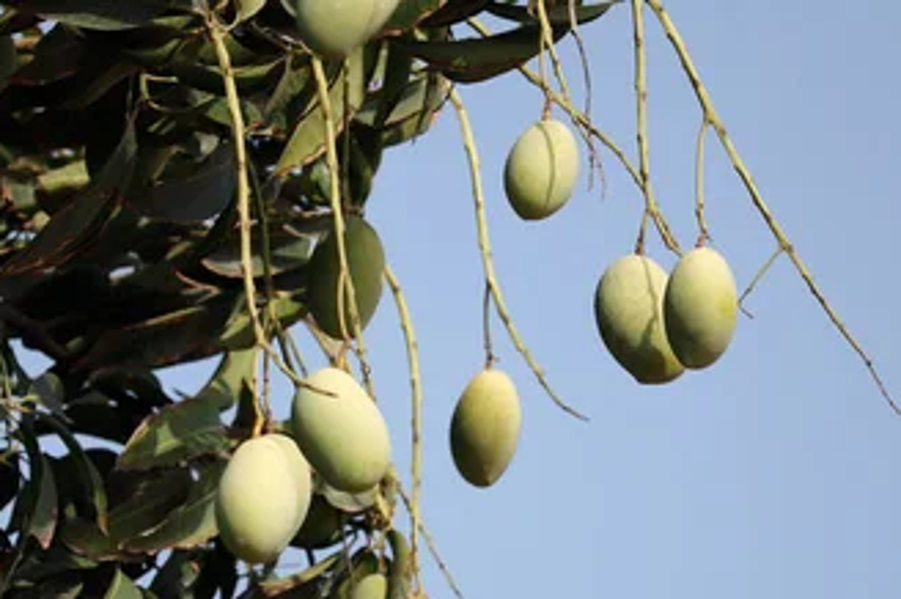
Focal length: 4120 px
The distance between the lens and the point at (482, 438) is 2.85 meters.
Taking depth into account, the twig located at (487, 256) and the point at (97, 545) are 0.36 meters apart.
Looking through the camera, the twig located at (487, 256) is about 2.82 meters away.
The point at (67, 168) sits 3.16 meters from the camera.
